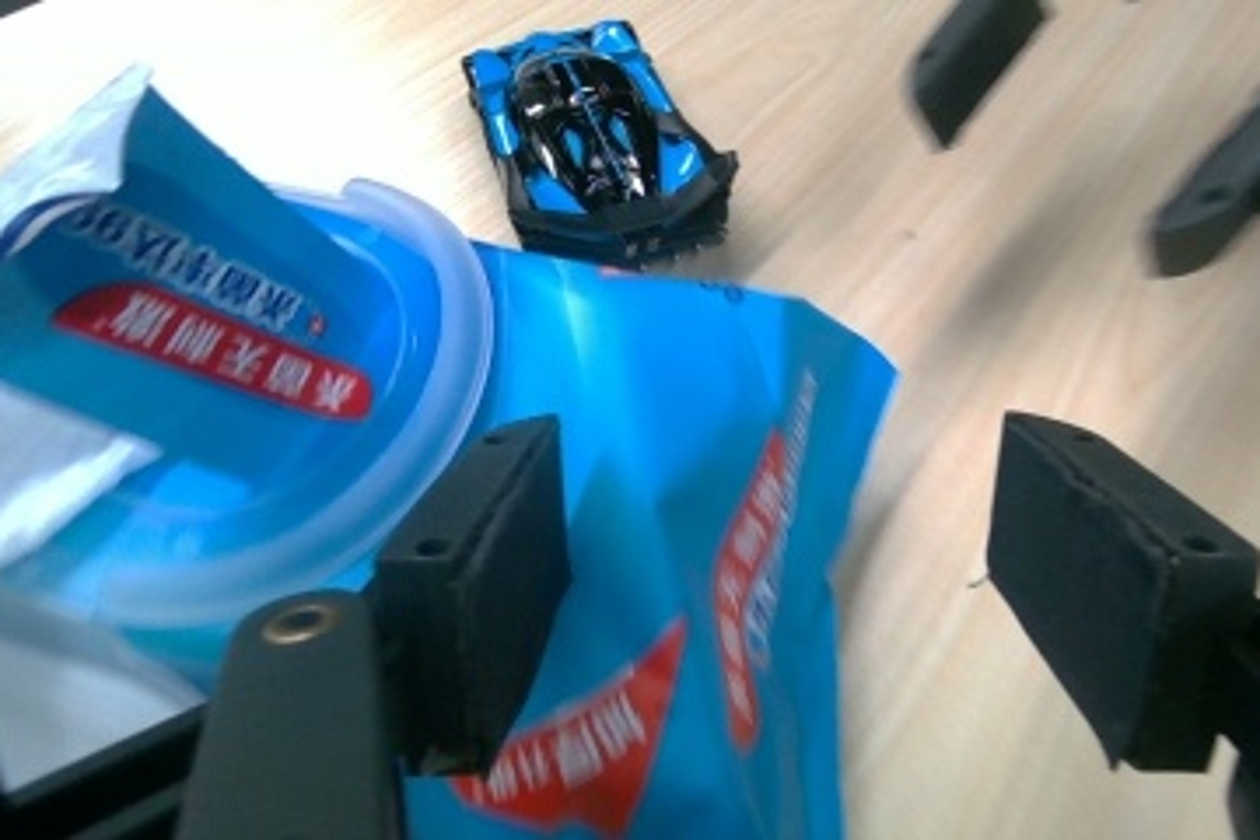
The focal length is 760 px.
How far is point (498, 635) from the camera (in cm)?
7.3
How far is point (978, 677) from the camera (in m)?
0.165
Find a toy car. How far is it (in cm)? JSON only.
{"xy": [617, 183], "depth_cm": 22.8}
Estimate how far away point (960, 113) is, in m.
0.184
